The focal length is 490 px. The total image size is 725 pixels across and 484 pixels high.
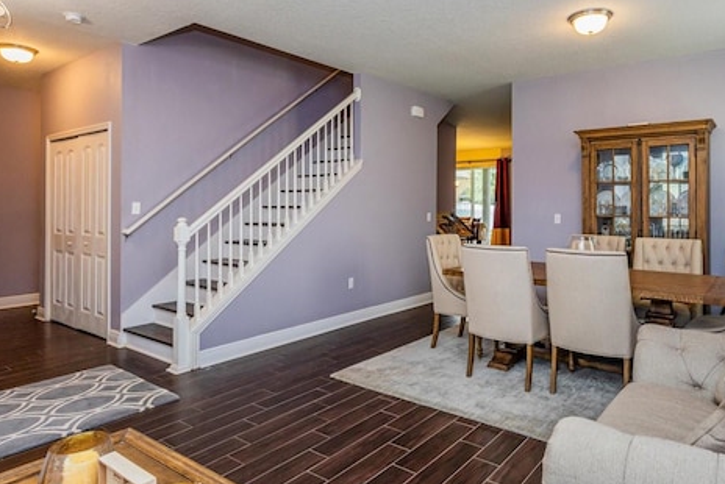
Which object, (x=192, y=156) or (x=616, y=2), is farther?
(x=192, y=156)

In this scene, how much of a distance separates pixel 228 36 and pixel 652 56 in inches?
170

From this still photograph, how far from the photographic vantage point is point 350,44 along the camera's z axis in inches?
177

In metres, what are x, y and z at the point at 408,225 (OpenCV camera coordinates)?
(0.61, -0.23, 6.30)

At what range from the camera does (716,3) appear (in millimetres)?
3349

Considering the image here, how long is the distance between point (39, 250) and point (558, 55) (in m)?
6.78

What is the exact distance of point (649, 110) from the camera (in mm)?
4798

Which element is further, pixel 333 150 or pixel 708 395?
pixel 333 150

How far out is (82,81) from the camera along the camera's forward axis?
5.19 metres

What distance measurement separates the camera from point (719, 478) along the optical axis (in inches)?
41.5

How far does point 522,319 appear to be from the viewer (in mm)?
3377

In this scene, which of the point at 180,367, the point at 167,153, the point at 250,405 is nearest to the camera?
the point at 250,405

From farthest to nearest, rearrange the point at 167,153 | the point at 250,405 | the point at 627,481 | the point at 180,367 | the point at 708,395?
the point at 167,153, the point at 180,367, the point at 250,405, the point at 708,395, the point at 627,481

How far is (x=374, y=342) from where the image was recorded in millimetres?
4729

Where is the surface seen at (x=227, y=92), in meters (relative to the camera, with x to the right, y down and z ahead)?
(-1.52, -1.70, 5.49)

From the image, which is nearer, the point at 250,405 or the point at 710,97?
the point at 250,405

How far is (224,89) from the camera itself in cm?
546

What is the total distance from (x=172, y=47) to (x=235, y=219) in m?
1.90

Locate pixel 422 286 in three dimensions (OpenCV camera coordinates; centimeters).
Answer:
(82, 58, 657)

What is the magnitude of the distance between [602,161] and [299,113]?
3.71 m

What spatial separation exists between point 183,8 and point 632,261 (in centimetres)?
453

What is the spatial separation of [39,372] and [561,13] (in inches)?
194

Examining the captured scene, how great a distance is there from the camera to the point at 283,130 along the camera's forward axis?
6.14 m
